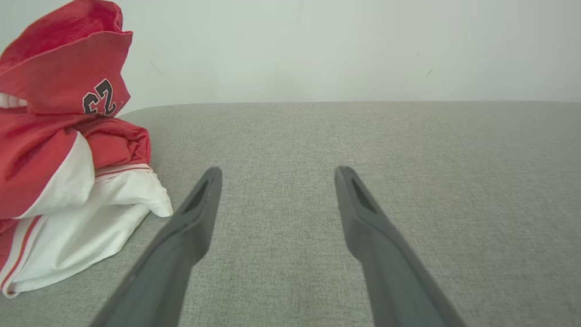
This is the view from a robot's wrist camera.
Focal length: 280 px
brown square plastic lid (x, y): No brown square plastic lid visible
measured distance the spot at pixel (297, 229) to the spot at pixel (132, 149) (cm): 17.7
